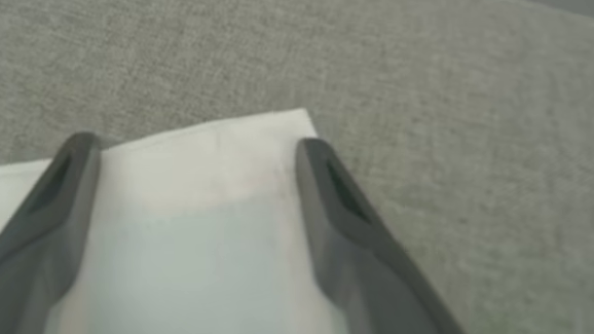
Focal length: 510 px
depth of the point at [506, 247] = 117 millimeters
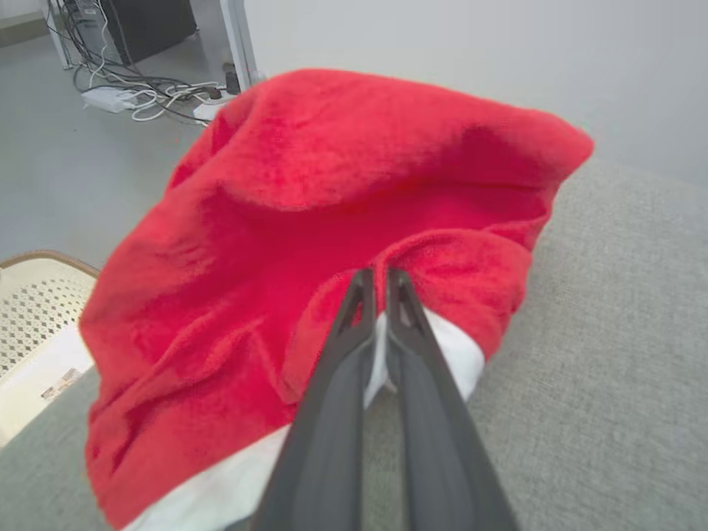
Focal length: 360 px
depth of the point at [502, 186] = 116 millimeters
